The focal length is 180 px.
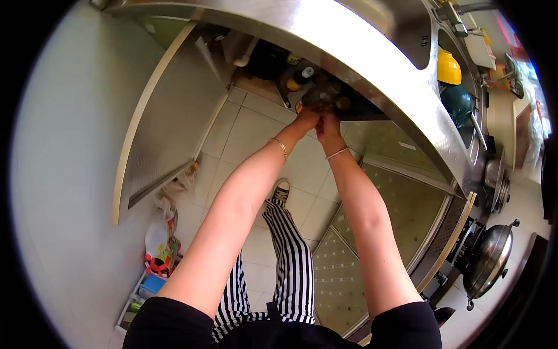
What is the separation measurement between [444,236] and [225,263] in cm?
86.3

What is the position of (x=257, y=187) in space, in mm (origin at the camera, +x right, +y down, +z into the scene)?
(-43, 14, 288)

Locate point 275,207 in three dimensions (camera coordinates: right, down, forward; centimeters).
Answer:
(-4.3, 14.2, 86.7)

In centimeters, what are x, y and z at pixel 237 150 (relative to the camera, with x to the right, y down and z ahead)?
(-24.5, -14.9, 89.8)

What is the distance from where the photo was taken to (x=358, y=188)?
1.073 feet

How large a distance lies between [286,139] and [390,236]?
0.890 feet

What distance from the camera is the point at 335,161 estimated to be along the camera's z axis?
1.278 ft

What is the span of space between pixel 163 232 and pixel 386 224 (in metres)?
0.908

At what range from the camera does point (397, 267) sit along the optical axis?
7.97 inches

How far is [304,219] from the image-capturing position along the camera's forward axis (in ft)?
3.439

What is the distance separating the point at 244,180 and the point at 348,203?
21.0 cm

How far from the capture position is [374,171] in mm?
820

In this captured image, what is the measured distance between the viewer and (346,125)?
0.946m

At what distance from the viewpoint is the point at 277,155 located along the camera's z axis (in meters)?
0.333

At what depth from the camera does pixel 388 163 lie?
764 millimetres

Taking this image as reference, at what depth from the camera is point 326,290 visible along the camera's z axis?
2.642 feet
